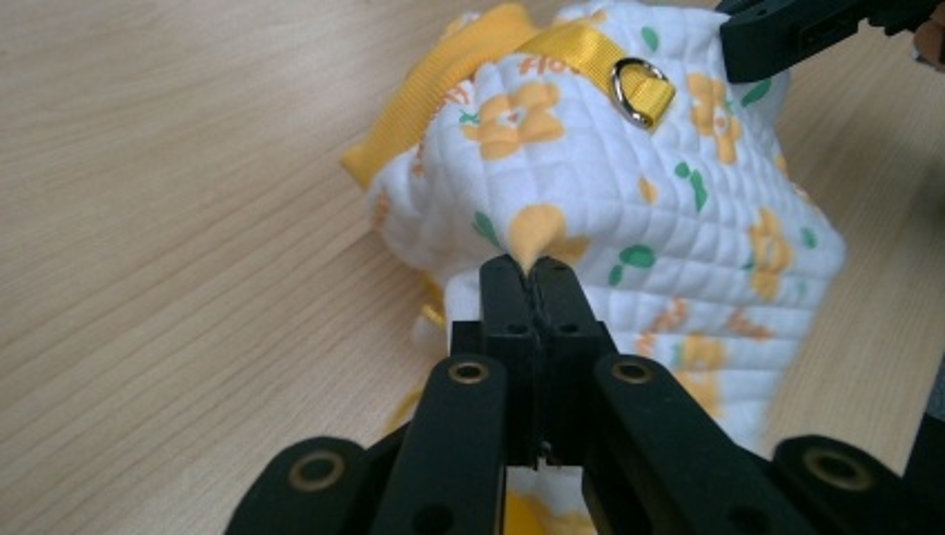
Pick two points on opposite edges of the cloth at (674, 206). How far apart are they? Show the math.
Real size: about 16.7 cm
Endpoints: (398, 95), (836, 272)
Size in pixels = sqrt((836 - 398)^2 + (272 - 95)^2) = 472 px
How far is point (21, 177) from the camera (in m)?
0.200
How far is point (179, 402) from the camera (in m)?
0.163
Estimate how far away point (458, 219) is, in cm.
11.9
